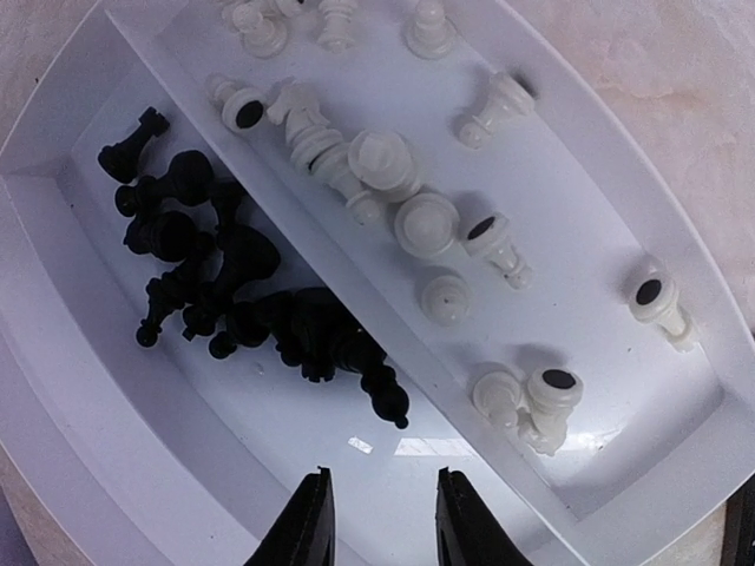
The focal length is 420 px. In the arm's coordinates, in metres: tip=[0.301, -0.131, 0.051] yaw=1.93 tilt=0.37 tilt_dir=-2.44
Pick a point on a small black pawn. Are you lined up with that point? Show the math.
Small black pawn: pixel (119, 159)
Going straight down, the gripper lands at: (397, 427)
Error right in the image ~ -0.099 m
Error up in the image ~ 0.095 m
Image right, in the arm's axes = (cos(yaw), sin(yaw)) = (cos(1.93), sin(1.93)) = (-0.352, 0.936)
Image up, in the arm's axes = (-sin(yaw), cos(yaw)) = (-0.936, -0.352)
Move = error right * image right + error up * image up = -0.099 * (-0.352, 0.936) + 0.095 * (-0.936, -0.352) = (-0.054, -0.126) m
Goal = tip + move = (0.301, -0.131) + (-0.054, -0.126) = (0.247, -0.257) m
Distance to move = sqrt((-0.054)**2 + (-0.126)**2) = 0.137 m
Lined up (within 0.02 m)? 0.137 >= 0.02, so no
